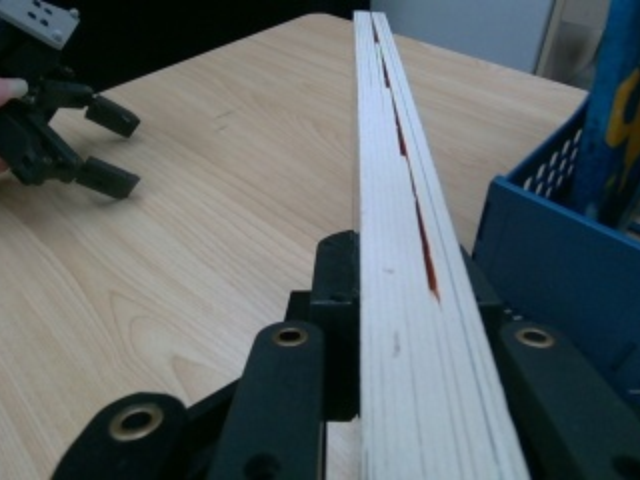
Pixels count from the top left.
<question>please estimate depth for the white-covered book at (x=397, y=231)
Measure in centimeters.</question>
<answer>It's 8.7 centimeters away.</answer>
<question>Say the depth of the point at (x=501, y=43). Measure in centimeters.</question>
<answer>Looks like 146.0 centimeters.</answer>
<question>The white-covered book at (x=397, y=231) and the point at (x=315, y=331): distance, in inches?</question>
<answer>Roughly 1.1 inches.</answer>
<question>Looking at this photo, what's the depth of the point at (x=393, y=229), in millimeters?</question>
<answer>It's 87 millimeters away.</answer>
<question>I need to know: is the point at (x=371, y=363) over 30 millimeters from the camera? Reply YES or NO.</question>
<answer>YES</answer>
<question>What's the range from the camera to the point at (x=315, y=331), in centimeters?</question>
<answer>The camera is 7.5 centimeters from the point at (x=315, y=331).</answer>
